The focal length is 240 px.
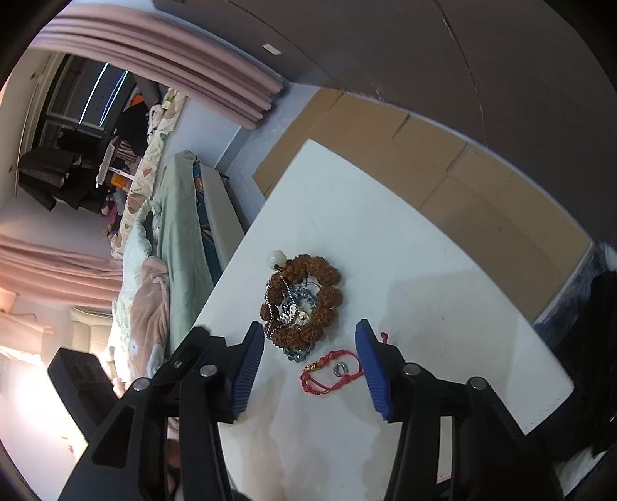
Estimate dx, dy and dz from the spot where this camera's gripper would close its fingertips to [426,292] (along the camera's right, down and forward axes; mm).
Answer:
(80, -17, 19)

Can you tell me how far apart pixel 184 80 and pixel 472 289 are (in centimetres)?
158.9

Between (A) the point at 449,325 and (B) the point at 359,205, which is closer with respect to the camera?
(A) the point at 449,325

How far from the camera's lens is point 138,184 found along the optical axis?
1.344 m

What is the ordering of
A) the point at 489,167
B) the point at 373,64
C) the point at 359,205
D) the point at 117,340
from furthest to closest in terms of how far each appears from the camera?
the point at 117,340 > the point at 373,64 > the point at 489,167 > the point at 359,205

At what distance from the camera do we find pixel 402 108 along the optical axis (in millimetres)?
675

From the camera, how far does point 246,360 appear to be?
86 millimetres

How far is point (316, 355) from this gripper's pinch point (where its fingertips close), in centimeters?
9.3

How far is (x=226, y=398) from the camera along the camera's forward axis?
0.221 ft

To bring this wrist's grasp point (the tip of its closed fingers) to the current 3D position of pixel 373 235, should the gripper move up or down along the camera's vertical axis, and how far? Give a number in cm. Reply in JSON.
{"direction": "up", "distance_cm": 6.0}

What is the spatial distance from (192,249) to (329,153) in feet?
1.985

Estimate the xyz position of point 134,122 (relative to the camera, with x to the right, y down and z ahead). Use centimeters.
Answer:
(-140.1, -114.2, 126.8)

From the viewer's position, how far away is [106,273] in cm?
151.9

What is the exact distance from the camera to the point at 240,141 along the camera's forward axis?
1511mm

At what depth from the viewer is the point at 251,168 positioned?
1345mm

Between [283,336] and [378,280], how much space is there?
9.8 cm

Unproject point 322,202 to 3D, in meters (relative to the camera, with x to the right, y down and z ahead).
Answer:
(0.015, -0.062, 0.236)

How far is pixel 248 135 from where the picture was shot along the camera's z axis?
1.501m

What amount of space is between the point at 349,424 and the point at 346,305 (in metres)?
0.106

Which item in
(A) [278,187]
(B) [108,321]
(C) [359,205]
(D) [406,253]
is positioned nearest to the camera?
(D) [406,253]

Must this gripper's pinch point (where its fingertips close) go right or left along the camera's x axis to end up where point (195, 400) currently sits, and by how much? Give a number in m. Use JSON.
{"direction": "left", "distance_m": 0.036}

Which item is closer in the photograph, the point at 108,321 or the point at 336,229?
the point at 336,229

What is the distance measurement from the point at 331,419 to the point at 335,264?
14.4 centimetres

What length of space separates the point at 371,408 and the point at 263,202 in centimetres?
112.2

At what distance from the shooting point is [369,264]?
18.6cm

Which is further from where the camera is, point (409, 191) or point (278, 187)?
point (409, 191)

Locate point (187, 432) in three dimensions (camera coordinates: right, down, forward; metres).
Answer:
(-0.033, 0.046, 0.047)
